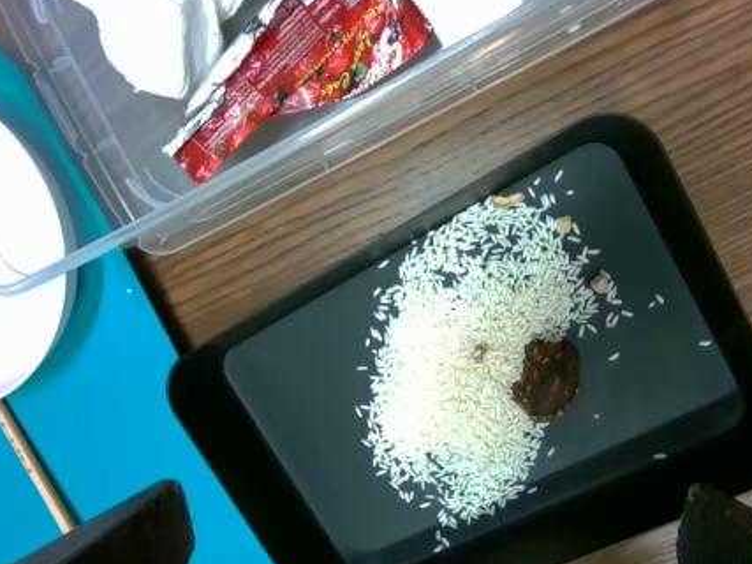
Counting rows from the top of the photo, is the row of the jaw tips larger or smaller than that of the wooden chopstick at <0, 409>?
The row number is larger for the jaw tips.
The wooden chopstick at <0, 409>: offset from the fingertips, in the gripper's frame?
Move the gripper 27.7 centimetres left, 14.0 centimetres down and 22.8 centimetres forward.
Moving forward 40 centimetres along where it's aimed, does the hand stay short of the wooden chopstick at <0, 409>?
No.
